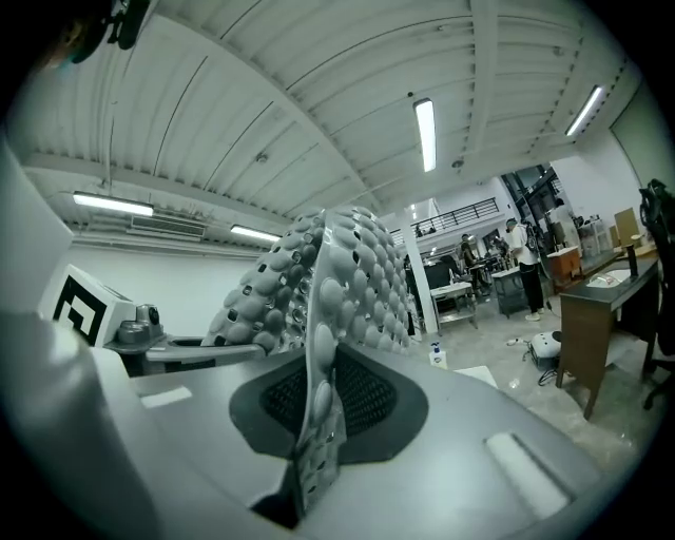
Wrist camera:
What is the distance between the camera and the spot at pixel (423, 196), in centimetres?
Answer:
298.4 cm
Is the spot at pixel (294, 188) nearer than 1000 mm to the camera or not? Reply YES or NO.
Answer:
NO
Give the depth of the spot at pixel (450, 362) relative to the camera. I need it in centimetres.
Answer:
164.4 cm
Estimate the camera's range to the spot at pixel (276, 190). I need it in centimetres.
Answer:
234.5 cm
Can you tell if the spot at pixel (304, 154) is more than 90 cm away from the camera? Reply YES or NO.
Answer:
YES
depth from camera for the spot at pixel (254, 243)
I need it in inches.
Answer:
157.7 in
